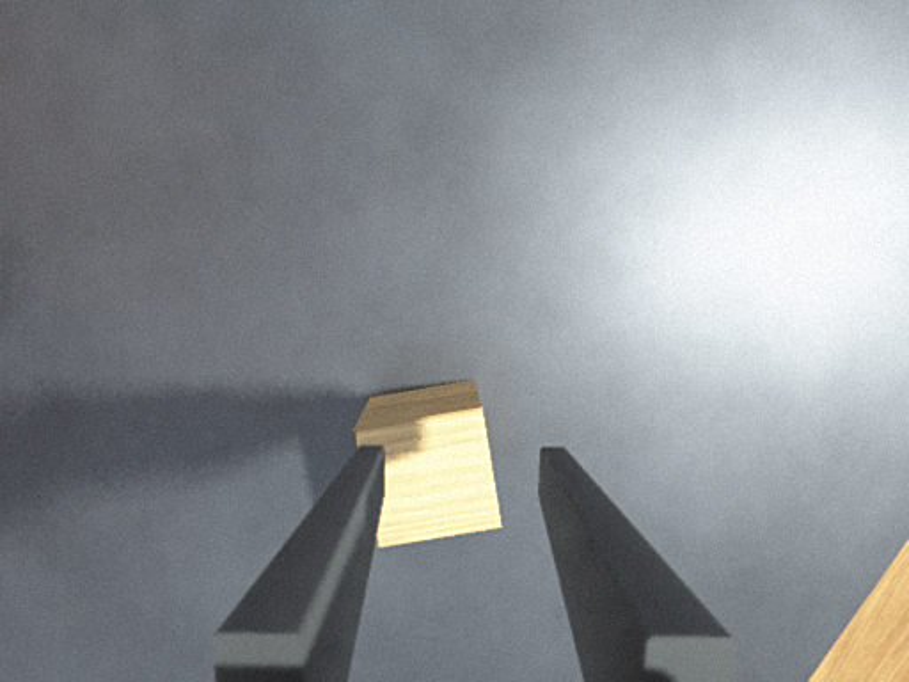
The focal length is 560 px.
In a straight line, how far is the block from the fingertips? 5.2 cm
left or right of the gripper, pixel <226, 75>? Left
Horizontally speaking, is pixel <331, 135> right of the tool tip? No
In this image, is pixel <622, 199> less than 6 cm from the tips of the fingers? No
